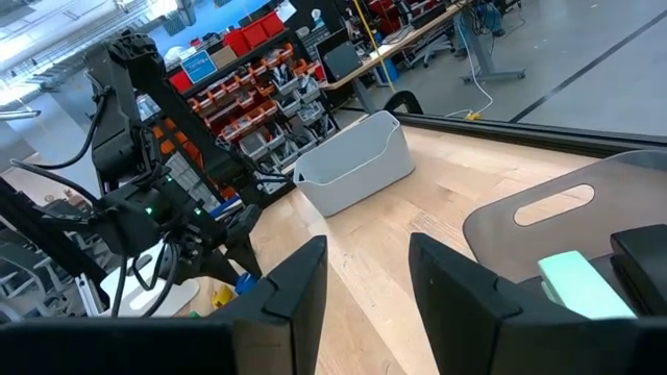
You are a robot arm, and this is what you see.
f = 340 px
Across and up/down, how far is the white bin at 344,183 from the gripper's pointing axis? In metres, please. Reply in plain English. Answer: The in-plane displacement from the gripper axis to the white bin at 344,183 amounts to 0.003 m to the right and 0.124 m down.
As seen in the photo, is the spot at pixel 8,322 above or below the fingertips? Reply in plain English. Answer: The spot at pixel 8,322 appears below the fingertips in the photo.
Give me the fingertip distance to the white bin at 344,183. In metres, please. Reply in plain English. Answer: The separation between the fingertips and the white bin at 344,183 measures 0.429 m.
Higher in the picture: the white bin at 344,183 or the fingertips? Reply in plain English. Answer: The white bin at 344,183 is higher in the picture.
